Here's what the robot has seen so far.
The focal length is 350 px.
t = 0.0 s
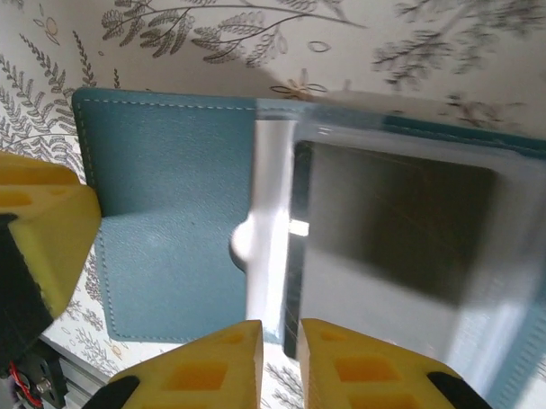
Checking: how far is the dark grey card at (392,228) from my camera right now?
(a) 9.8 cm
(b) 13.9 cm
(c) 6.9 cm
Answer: a
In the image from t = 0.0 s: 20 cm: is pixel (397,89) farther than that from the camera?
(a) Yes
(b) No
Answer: b
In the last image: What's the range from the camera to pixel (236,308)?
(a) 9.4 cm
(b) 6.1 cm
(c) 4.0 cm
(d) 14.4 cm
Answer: d
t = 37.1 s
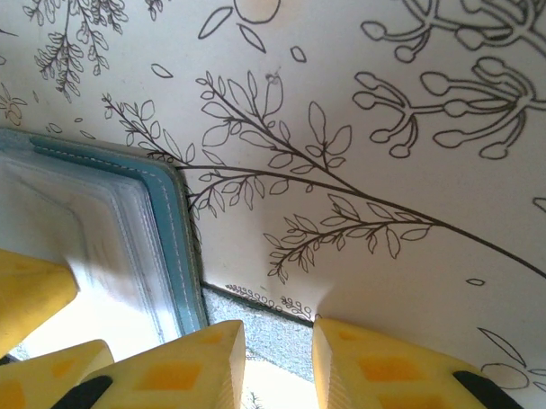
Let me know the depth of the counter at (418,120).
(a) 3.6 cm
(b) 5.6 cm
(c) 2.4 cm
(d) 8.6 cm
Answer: b
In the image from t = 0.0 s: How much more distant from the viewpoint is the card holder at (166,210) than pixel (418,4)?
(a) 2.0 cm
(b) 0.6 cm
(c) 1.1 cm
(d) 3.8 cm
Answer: d
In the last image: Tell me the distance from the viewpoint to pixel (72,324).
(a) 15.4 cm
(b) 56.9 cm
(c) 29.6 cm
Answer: a
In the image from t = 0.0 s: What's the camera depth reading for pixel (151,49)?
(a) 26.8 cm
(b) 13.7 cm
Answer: b
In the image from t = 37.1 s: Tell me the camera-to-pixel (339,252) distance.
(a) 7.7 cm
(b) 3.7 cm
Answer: a
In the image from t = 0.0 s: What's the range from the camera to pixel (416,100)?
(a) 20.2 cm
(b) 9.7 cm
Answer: b
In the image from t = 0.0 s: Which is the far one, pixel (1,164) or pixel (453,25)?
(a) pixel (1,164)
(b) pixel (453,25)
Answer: a
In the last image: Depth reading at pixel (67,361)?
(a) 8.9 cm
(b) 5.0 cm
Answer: a
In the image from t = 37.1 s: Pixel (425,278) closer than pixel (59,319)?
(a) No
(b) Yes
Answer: b
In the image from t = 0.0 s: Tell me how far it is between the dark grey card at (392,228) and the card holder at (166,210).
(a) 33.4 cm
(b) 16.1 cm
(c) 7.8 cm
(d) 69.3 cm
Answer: c
